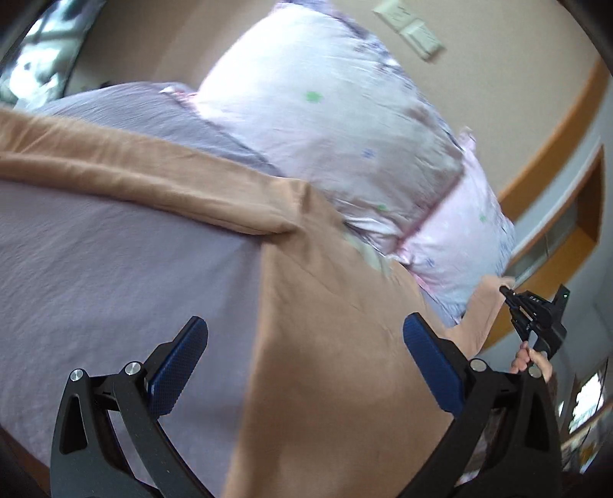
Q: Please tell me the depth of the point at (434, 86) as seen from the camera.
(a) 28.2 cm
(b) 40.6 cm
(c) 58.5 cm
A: (b) 40.6 cm
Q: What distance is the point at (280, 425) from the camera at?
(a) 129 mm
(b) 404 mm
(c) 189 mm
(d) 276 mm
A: (a) 129 mm
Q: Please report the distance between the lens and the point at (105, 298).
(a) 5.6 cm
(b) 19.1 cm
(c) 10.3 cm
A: (c) 10.3 cm
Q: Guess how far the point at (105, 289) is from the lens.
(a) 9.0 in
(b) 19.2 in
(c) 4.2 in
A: (c) 4.2 in
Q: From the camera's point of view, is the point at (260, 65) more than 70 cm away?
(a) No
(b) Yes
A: (a) No
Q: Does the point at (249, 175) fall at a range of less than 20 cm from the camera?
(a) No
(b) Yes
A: (a) No
